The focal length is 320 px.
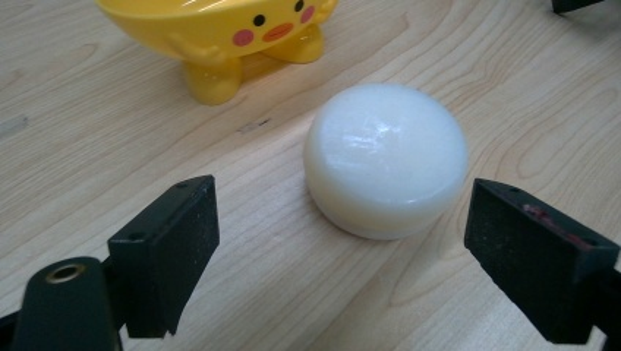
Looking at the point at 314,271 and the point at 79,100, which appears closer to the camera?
the point at 314,271

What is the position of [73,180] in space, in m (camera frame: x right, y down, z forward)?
(-0.111, 0.002, 0.148)

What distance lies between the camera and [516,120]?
180 mm

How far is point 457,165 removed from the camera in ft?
0.40

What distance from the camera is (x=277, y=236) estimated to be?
0.14 meters

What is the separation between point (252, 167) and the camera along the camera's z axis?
15.7 centimetres

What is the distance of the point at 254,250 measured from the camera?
13.6 centimetres

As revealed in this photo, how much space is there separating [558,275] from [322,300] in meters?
0.08

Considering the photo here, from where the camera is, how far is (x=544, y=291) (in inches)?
2.61

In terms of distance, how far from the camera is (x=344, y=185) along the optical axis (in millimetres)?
119

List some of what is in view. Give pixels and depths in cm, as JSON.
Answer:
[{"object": "yellow duck-faced bowl", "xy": [218, 34], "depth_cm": 13.5}]

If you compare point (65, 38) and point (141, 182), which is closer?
point (141, 182)

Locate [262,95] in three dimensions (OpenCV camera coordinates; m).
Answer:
(-0.027, -0.045, 0.180)

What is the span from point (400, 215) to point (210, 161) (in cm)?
9.4

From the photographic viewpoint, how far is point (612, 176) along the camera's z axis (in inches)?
6.48

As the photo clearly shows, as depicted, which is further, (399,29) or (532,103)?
(399,29)

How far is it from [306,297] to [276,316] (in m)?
0.01

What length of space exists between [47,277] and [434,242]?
0.13m
